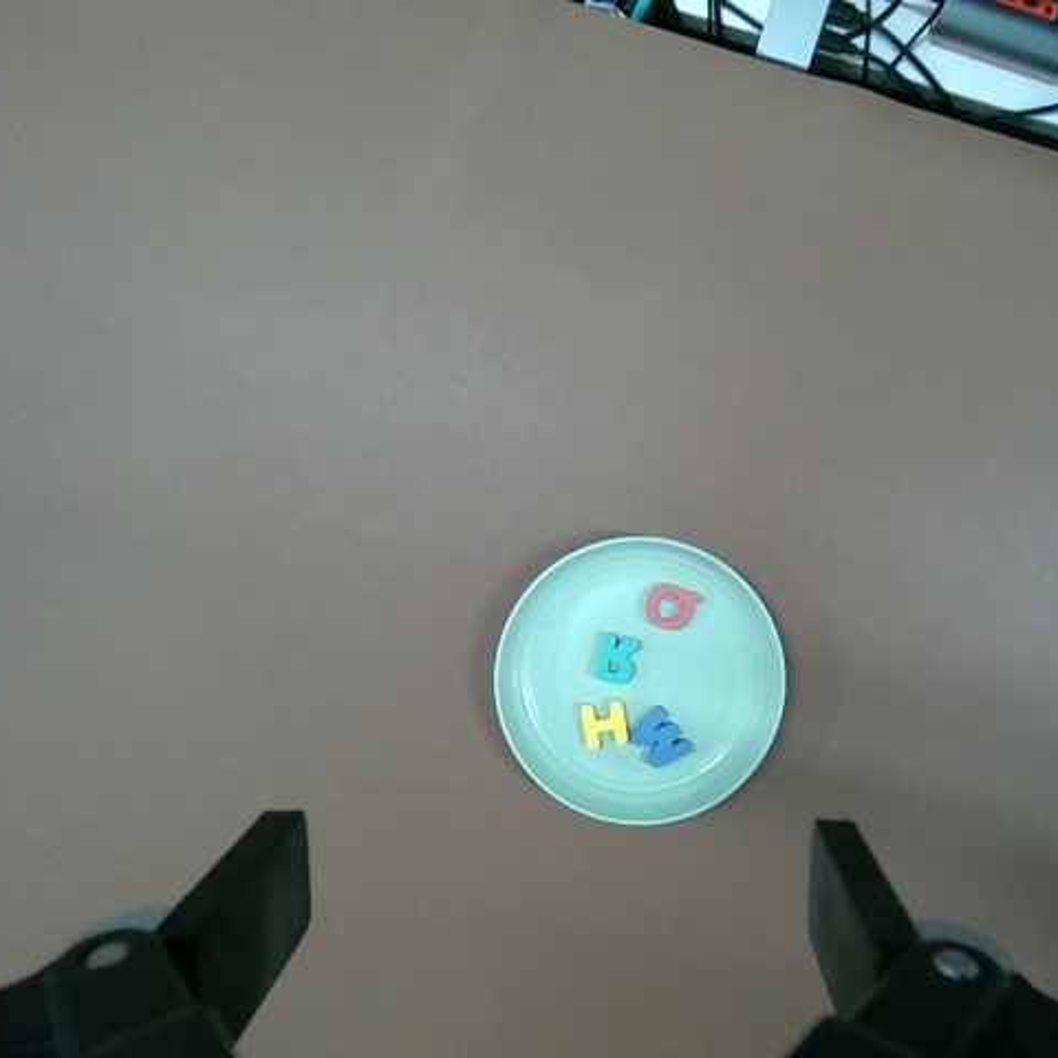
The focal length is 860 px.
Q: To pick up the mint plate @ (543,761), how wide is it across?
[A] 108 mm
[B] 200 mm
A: [B]
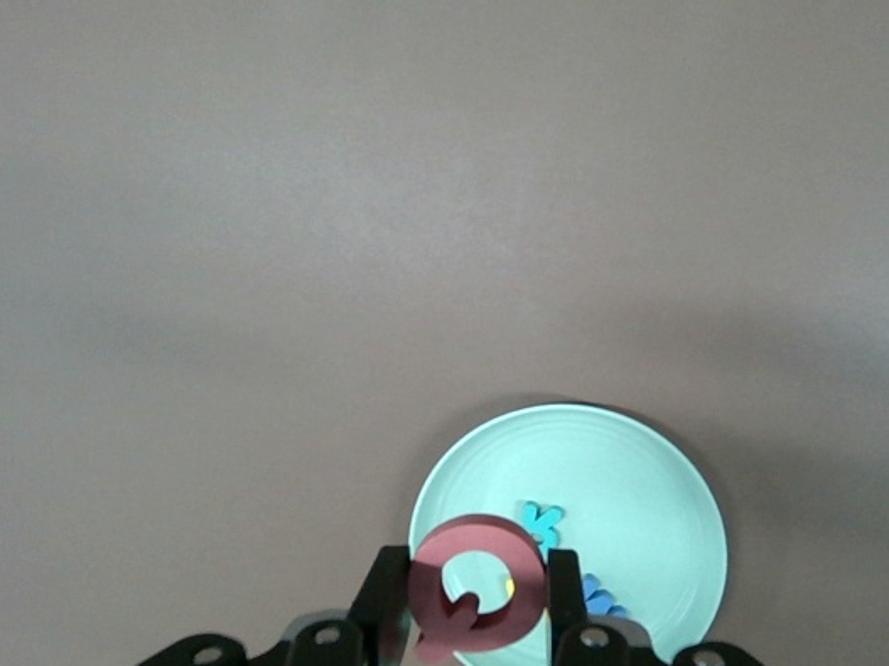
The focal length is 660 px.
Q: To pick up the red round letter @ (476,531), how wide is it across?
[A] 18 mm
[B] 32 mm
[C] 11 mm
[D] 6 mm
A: [B]
